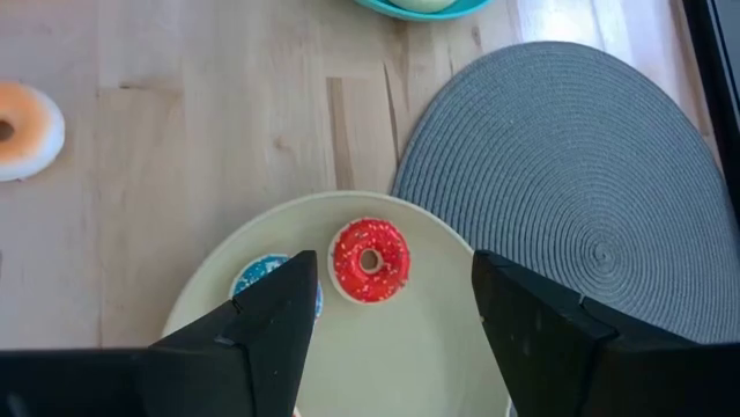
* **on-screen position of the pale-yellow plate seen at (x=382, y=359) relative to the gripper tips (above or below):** below
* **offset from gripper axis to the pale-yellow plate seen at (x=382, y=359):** 0.001 m to the left and 0.115 m down
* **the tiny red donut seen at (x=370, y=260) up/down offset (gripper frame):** 0.056 m down
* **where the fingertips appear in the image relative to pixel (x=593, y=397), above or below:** above
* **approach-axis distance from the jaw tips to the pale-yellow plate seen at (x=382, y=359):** 0.090 m
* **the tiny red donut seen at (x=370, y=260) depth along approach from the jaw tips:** 0.109 m
